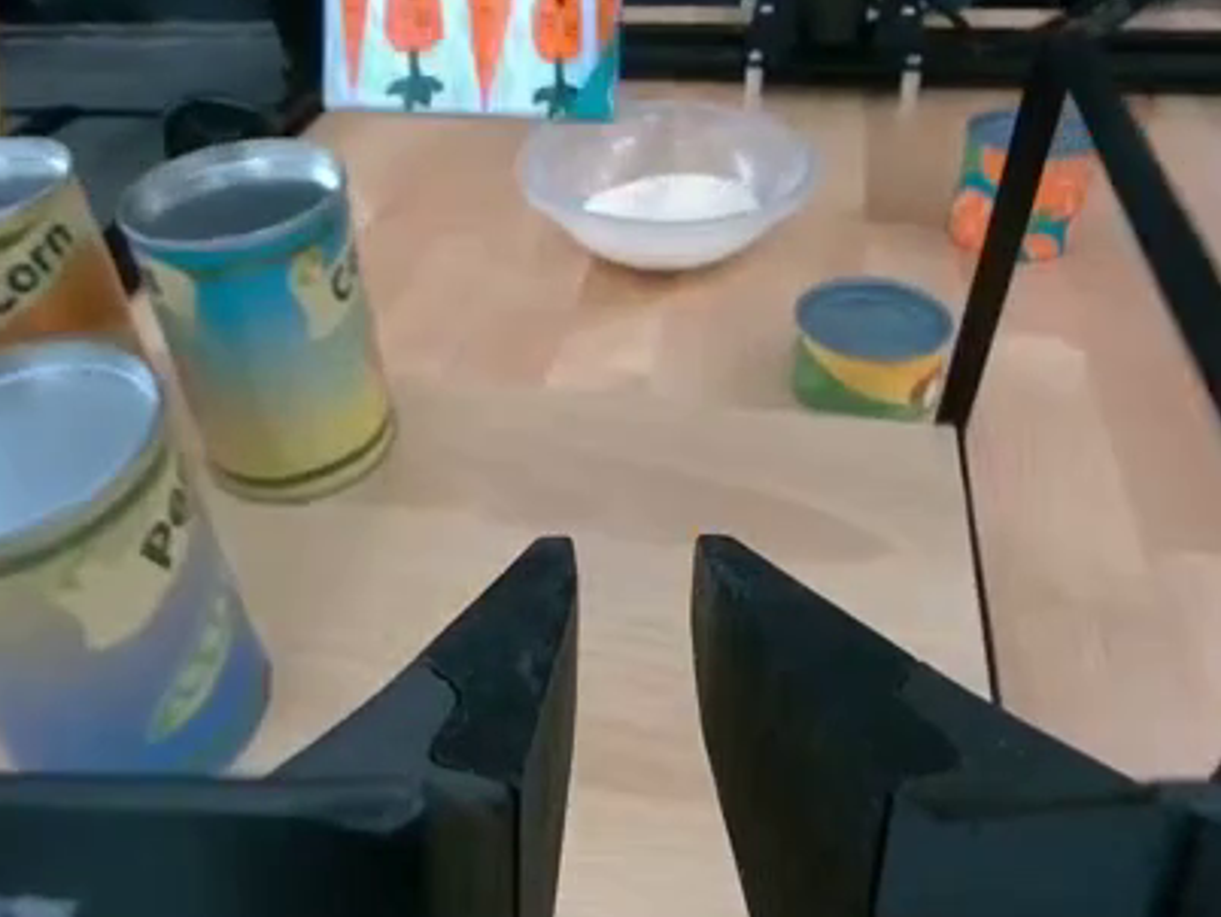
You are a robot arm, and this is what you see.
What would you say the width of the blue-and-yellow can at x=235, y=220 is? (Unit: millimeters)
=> I'd put it at 59 mm.
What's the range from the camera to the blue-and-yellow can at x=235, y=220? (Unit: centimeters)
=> 29.1 cm or so.
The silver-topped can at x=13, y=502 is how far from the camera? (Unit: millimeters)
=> I'd estimate 195 mm.
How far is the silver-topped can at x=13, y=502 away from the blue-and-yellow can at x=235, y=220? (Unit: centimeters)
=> Roughly 12.2 cm in a straight line.
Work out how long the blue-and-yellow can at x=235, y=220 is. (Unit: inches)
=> My estimate is 4.5 in.
